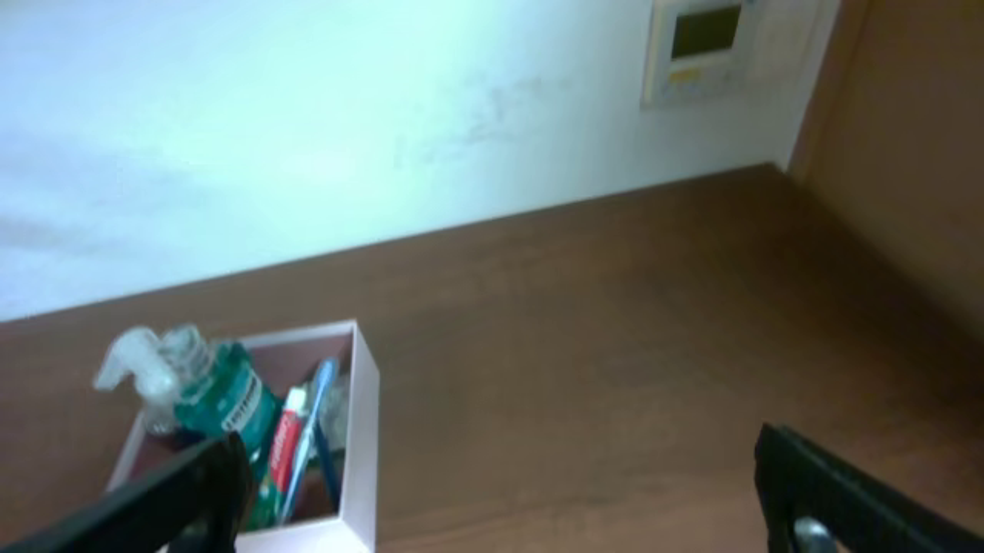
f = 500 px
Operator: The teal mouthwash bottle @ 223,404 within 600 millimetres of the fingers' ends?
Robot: Yes.
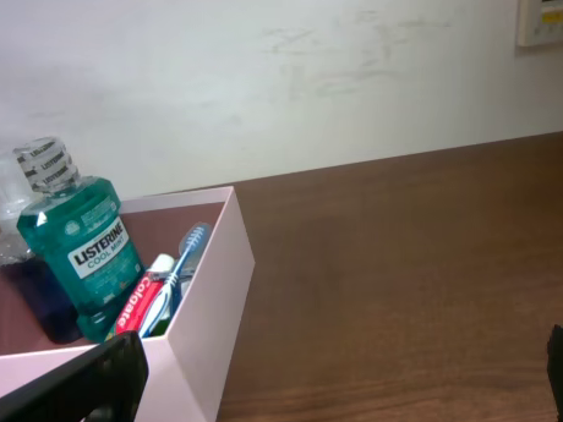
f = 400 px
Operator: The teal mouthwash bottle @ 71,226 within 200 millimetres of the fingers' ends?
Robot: No.
